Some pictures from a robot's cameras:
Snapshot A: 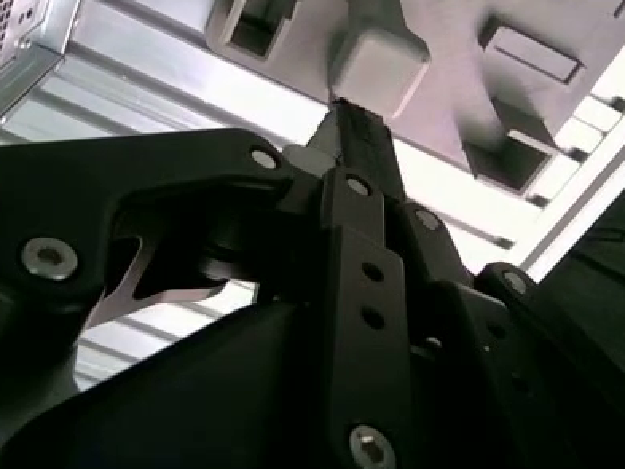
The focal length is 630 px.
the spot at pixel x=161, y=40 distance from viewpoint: 36 centimetres.
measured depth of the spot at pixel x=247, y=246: 11 centimetres.
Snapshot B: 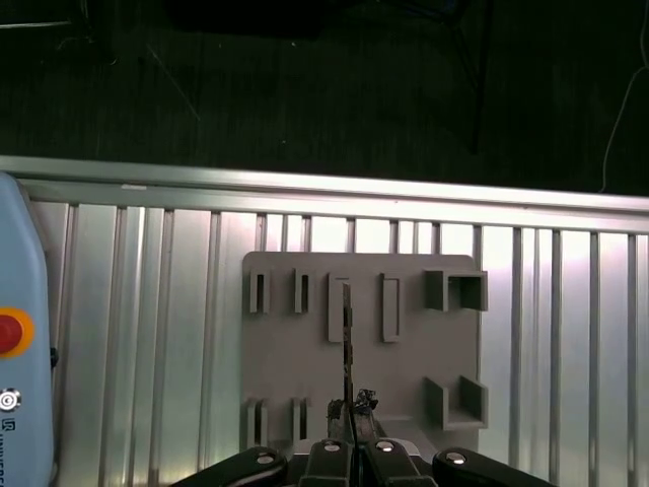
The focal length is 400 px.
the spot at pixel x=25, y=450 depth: 29 centimetres.
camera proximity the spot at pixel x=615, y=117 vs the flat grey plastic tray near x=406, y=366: The flat grey plastic tray near x=406, y=366.
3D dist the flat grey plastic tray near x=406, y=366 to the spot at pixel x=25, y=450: 30 centimetres.
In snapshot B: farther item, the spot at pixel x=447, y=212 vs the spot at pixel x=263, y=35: The spot at pixel x=263, y=35.
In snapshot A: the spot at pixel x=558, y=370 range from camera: 10 centimetres.
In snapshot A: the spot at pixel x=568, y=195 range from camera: 42 centimetres.
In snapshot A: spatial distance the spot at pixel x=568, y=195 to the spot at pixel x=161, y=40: 28 centimetres.
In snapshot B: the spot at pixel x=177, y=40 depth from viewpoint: 116 centimetres.
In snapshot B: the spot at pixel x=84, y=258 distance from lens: 33 centimetres.
